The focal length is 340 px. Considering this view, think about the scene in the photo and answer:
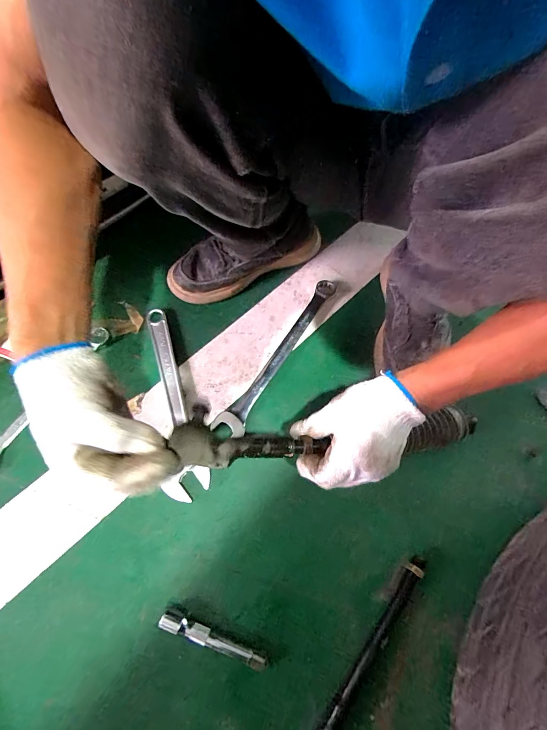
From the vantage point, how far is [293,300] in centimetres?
57.4

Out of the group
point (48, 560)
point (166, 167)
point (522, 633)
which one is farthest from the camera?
point (48, 560)

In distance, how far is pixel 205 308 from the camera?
1.839ft

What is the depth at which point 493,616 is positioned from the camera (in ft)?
1.115

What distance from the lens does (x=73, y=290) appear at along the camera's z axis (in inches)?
11.93

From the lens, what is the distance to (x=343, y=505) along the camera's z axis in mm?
454

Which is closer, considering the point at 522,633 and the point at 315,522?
the point at 522,633

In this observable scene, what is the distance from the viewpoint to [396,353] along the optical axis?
0.484 metres

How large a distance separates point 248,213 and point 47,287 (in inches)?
7.03

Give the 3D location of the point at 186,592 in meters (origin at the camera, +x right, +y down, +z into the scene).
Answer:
(-0.103, 0.268, 0.404)

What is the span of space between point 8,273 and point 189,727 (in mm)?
481

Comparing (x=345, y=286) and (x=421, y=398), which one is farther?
(x=345, y=286)

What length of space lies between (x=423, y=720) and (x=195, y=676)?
0.247 meters

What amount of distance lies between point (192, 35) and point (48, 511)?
500mm

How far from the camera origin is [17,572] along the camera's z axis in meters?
0.406

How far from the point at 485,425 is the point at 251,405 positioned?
335mm

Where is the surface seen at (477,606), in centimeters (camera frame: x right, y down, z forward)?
(22.3, 26.4, 37.5)

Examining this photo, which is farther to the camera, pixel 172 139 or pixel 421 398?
pixel 421 398

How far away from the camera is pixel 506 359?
0.289 m

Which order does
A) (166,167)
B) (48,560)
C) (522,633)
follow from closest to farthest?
(166,167)
(522,633)
(48,560)

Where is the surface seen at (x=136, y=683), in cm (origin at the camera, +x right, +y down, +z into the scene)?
(-14.8, 34.5, 37.1)

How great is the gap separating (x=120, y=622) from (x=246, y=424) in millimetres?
266

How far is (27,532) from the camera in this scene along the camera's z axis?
1.383ft
